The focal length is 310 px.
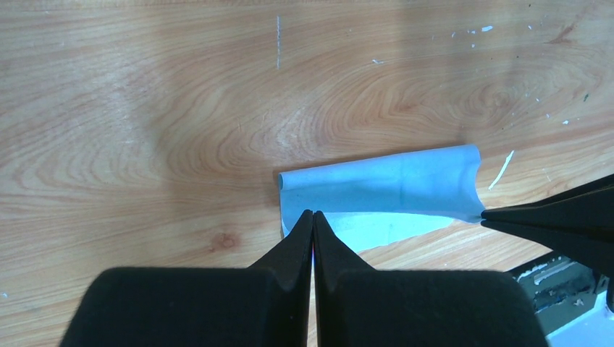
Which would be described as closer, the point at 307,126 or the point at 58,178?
the point at 58,178

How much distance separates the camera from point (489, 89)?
8.08 inches

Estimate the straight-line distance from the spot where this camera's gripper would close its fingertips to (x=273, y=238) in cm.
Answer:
4.1

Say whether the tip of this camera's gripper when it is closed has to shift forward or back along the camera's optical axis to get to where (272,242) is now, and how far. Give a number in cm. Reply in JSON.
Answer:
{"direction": "forward", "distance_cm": 3.0}

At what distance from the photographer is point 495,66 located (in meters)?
0.201

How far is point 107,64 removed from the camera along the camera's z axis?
0.399ft

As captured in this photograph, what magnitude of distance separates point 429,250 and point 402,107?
4.57 inches

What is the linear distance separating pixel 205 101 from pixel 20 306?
0.124 meters

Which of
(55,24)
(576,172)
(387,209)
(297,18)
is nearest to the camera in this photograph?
(55,24)

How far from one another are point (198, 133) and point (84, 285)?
3.59 inches

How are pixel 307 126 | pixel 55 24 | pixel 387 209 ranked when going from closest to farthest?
pixel 55 24, pixel 307 126, pixel 387 209

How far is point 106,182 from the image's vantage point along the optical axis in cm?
13.5

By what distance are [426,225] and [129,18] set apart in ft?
0.672

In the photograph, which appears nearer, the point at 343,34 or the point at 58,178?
the point at 58,178

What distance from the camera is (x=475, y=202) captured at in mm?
204

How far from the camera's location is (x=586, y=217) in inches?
5.20

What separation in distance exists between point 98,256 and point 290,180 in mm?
98

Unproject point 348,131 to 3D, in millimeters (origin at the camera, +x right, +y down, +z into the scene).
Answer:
(20, -25, 175)

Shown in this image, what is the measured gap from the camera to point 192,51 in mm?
132

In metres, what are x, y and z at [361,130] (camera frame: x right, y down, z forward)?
(0.028, -0.026, 0.177)

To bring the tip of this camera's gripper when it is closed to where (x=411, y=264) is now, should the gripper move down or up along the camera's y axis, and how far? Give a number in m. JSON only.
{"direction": "down", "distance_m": 0.047}

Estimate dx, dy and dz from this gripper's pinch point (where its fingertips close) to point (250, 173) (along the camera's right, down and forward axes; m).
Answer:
(-0.031, -0.020, 0.011)

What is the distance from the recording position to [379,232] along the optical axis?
20.4 cm

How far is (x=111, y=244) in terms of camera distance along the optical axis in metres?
0.145

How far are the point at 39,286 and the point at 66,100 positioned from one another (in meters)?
0.086

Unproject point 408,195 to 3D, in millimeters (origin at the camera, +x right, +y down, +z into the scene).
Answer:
(60, 12, 196)

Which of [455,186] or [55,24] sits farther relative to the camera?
[455,186]
